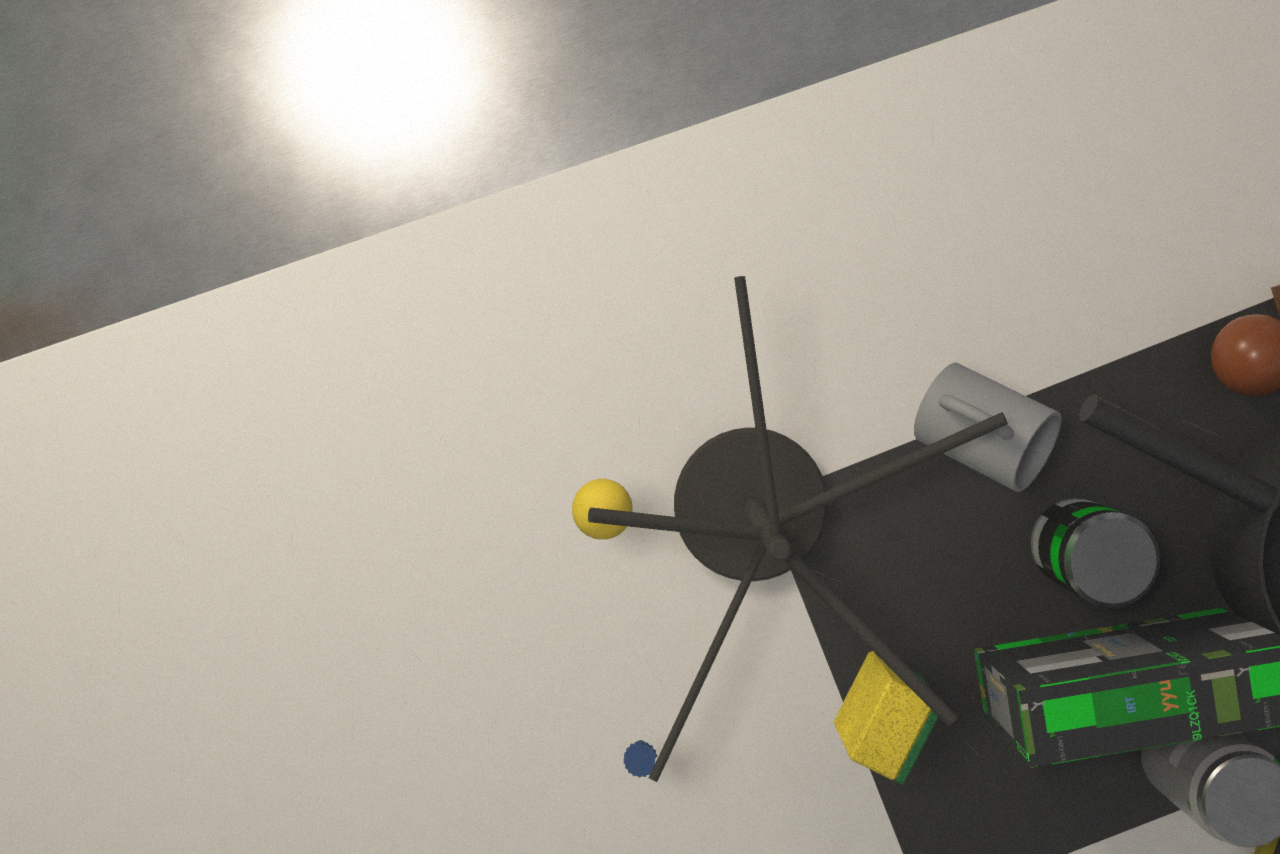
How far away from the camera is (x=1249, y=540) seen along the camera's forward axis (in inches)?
47.00

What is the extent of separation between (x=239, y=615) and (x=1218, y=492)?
82.9cm

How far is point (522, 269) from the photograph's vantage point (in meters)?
1.275

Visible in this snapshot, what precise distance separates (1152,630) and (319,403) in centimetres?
71.2

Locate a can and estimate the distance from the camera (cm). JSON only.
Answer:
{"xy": [1095, 552], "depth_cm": 117.8}

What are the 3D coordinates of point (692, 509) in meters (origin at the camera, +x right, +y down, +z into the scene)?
(0.044, 0.069, 1.272)

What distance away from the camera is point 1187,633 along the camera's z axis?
4.015ft

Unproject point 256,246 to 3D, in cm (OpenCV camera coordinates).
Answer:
(-54.6, -25.7, 218.3)

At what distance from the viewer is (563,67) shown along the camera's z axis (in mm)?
2167

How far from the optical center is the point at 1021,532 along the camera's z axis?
1.287 m

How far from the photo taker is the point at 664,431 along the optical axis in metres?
1.283

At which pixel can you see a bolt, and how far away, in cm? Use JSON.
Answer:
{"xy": [640, 758], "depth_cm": 108.0}

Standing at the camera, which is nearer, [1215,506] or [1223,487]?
[1223,487]

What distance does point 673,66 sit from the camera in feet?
7.109

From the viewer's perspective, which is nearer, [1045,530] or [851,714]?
[851,714]

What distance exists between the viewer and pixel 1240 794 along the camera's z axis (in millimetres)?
1159

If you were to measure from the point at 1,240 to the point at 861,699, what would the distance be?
1.603m

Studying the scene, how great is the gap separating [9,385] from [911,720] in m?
0.788
